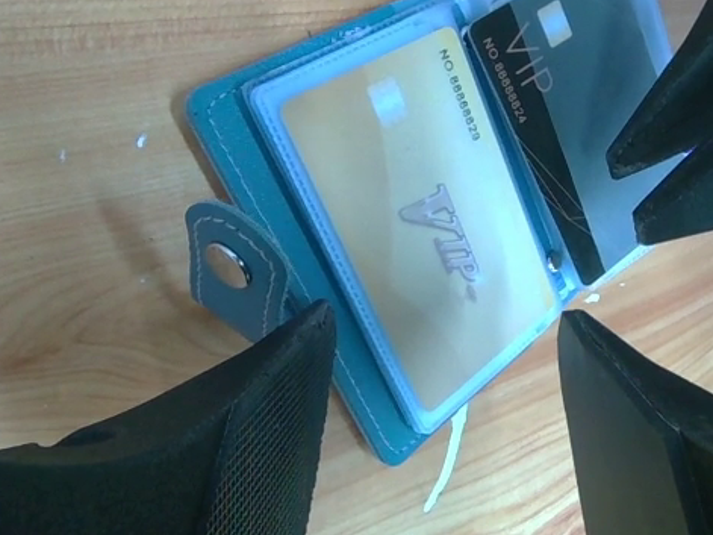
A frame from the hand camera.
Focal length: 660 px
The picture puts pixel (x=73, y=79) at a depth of one hundred thirty-five millimetres.
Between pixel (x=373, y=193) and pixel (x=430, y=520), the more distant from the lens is pixel (x=430, y=520).
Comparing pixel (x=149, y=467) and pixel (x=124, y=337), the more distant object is pixel (x=124, y=337).
